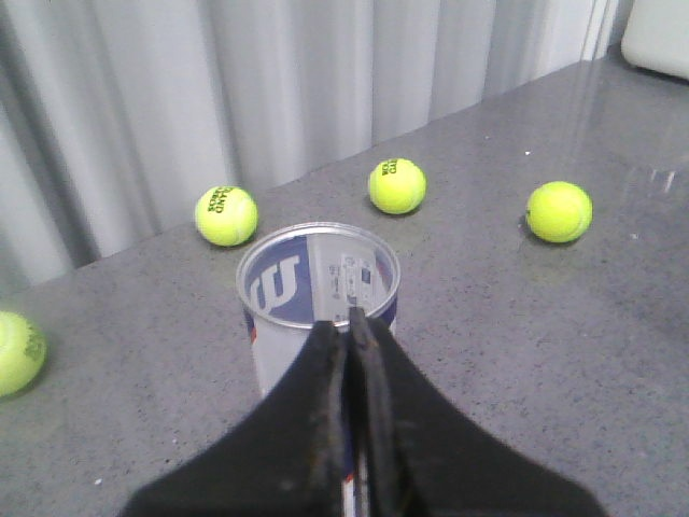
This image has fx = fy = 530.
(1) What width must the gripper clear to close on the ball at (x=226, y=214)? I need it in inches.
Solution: 2.6 inches
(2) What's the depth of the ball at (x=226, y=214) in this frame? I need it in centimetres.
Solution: 55.9 centimetres
